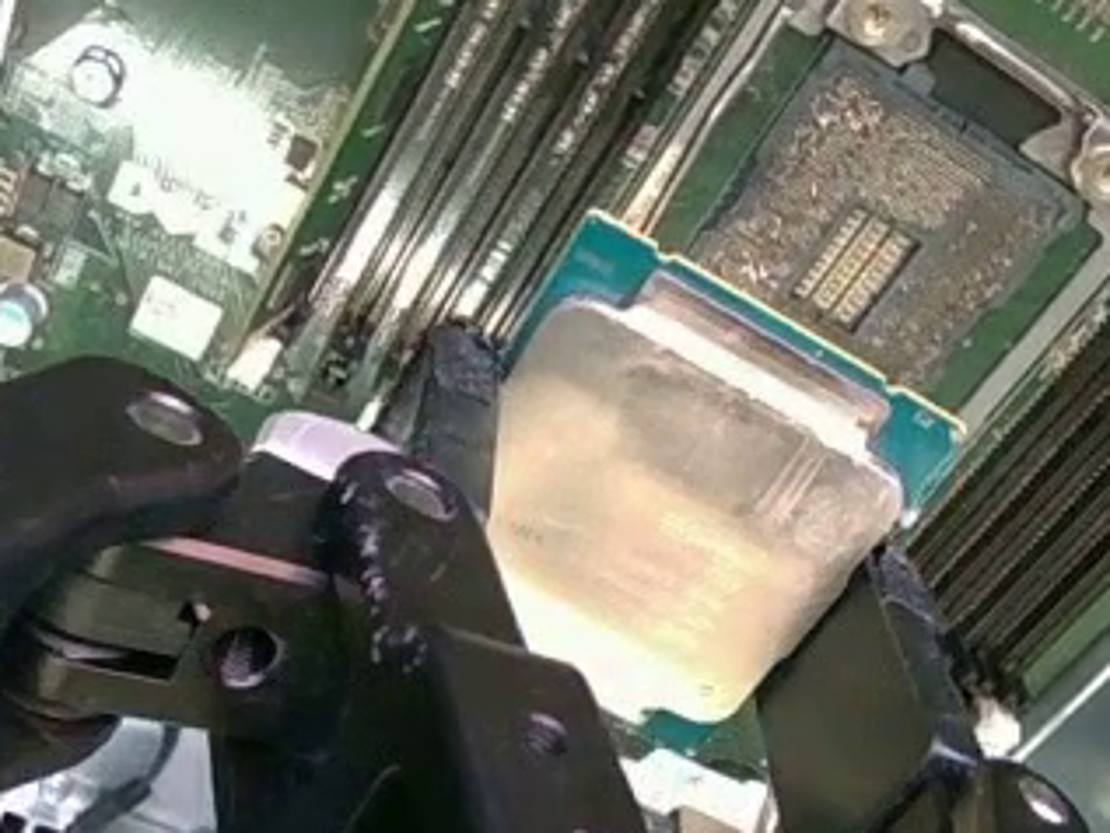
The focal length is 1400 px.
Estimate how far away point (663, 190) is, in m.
0.225
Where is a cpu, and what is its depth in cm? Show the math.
Location: (684, 481)
Edges: (499, 400), (837, 592)
Span in the image = √((837 - 499)² + (592 - 400)²) = 389 px
True span ≈ 4.1 cm
Distance from the camera = focal length × true span / span in the image = 1400 × 4.1 / 389 = 14.8 cm
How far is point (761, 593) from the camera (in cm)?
14.8
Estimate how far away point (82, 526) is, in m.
0.091
